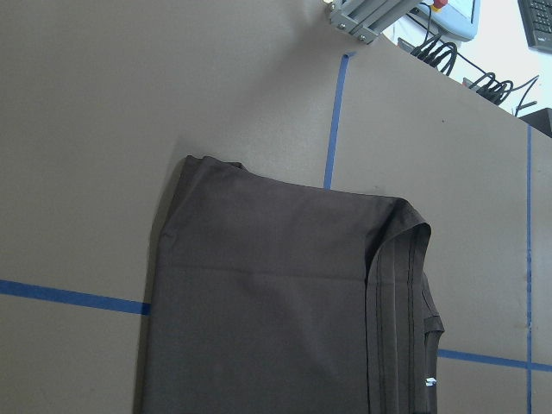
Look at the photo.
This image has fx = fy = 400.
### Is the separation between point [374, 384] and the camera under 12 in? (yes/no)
No.

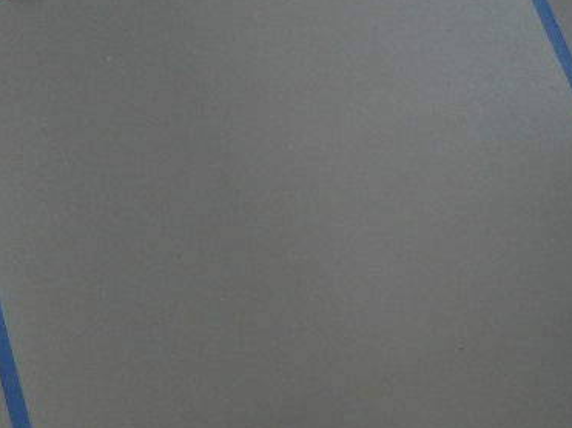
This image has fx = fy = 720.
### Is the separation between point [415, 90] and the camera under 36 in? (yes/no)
Yes.

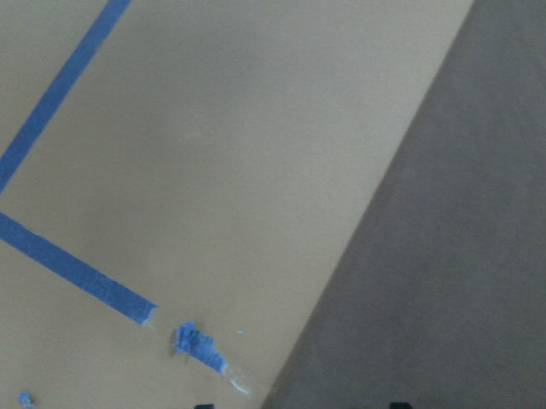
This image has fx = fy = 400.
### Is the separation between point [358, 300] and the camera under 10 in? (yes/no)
Yes.

